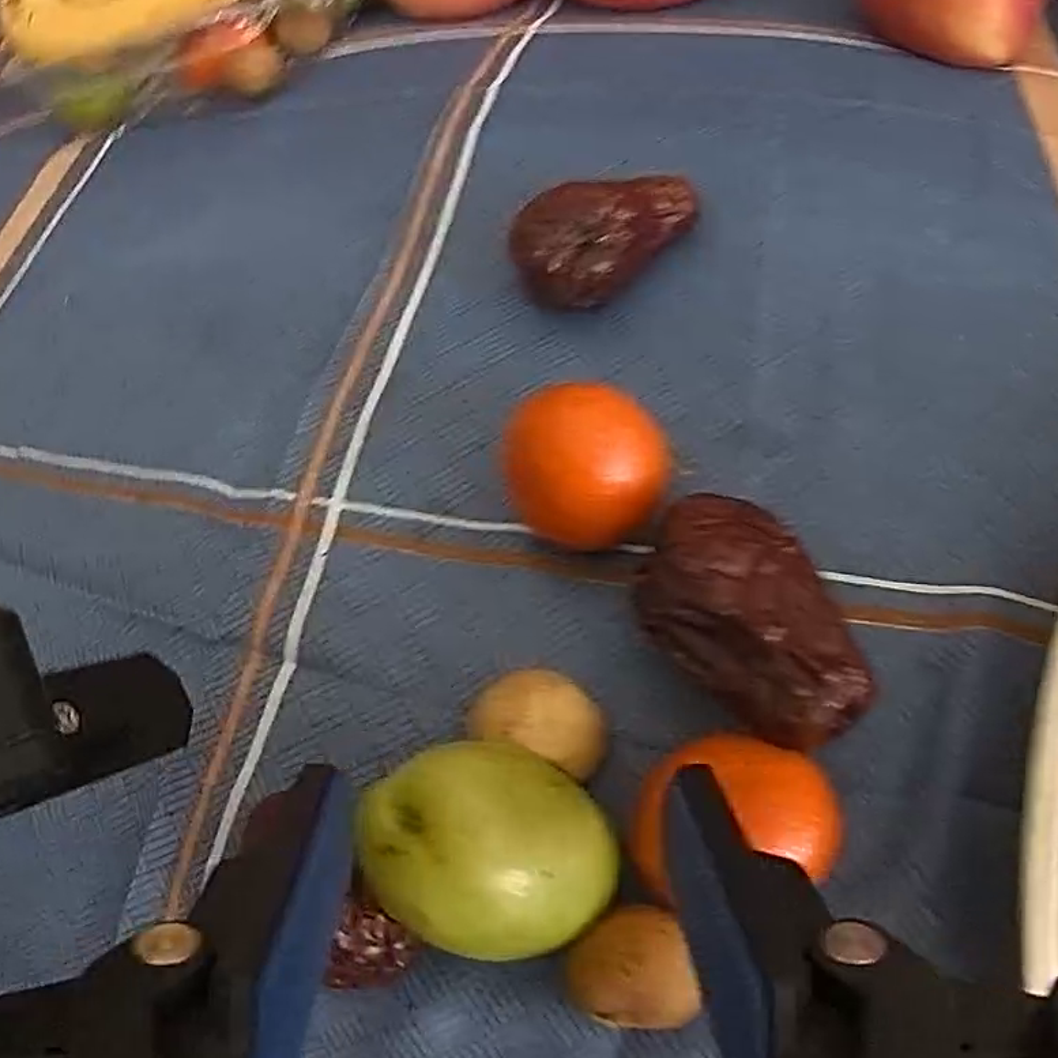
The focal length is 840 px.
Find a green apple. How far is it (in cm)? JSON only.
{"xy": [484, 843], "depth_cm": 12.4}
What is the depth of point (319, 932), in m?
0.09
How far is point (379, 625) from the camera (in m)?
0.20
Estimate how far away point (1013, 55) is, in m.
0.22
